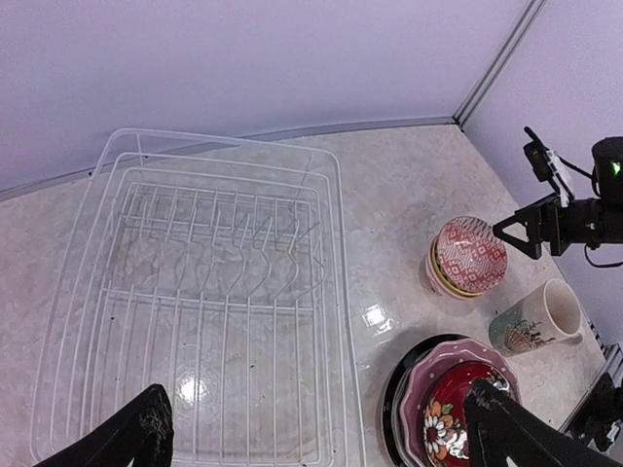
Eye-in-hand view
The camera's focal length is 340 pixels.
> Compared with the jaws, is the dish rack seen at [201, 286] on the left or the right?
left
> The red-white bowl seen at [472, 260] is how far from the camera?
approx. 46.1 centimeters
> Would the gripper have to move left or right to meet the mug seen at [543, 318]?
right
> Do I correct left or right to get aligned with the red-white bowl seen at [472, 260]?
right
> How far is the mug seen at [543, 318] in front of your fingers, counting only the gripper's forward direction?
approx. 23.3 centimeters
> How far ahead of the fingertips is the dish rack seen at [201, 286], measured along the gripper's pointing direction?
approx. 29.7 centimeters
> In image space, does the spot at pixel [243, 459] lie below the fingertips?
yes
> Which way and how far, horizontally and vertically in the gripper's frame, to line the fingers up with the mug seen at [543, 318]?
31.6 centimeters right, 18.7 centimeters down
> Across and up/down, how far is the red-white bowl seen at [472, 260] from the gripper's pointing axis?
23.2 centimeters right, 15.0 centimeters down
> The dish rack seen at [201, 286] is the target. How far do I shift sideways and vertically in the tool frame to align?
14.4 centimeters left, 16.4 centimeters down
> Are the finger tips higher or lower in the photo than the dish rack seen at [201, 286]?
lower
